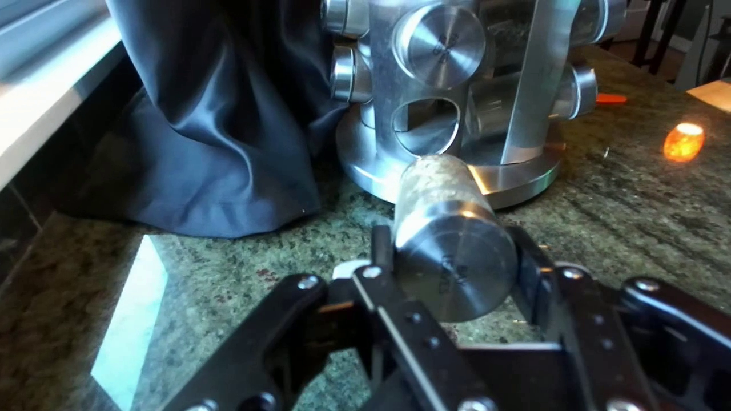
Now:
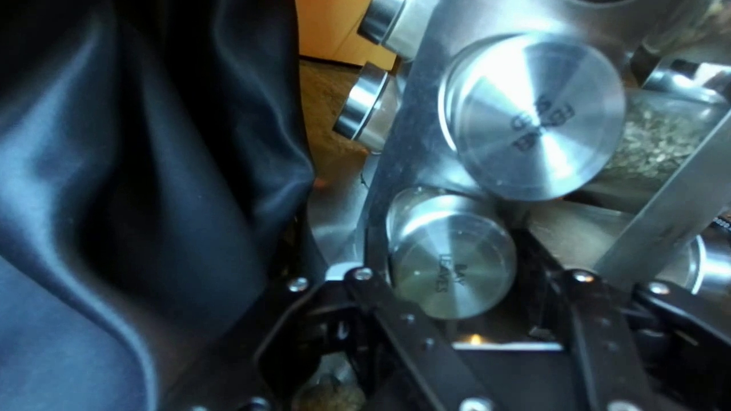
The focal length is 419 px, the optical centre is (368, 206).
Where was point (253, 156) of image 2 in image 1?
[315, 100]
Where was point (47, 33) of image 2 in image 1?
[206, 55]
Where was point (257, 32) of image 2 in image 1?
[302, 28]
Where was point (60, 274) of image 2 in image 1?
[218, 136]
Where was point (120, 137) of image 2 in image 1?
[238, 93]
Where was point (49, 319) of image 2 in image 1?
[222, 168]
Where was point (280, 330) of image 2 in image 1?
on the gripper
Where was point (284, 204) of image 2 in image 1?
[327, 120]
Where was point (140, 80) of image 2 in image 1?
[245, 67]
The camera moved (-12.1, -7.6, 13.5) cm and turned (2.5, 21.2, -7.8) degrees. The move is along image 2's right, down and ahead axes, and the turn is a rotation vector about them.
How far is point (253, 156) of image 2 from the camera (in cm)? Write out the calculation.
Match in image 1: (315, 100)
Lens distortion: small
With the camera's turn undone = (315, 100) rotated by (-2.5, -21.2, 7.8) degrees = (160, 90)
Disparity in x = 160 - 253 = -93 px
Pixels from centre = 160 - 368 = -208 px
Depth = (focal length · move right - pixels from centre · move ahead) / disparity = (419 · (-12.1) - (-208) · 13.5) / (-93) = (-5069.9 - (-2808)) / (-93) = -2261.9 / (-93) = 24.3 cm
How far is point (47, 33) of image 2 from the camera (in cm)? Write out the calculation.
Match in image 1: (206, 55)
Lens distortion: small
With the camera's turn undone = (206, 55) rotated by (-2.5, -21.2, 7.8) degrees = (22, 4)
Disparity in y = 4 - 33 = -29 px
Pixels from centre = 4 - 206 = -202 px
Depth = (focal length · move down - pixels from centre · move ahead) / disparity = (419 · (-7.6) - (-202) · 13.5) / (-29) = (-3184.4 - (-2727)) / (-29) = -457.4 / (-29) = 15.8 cm
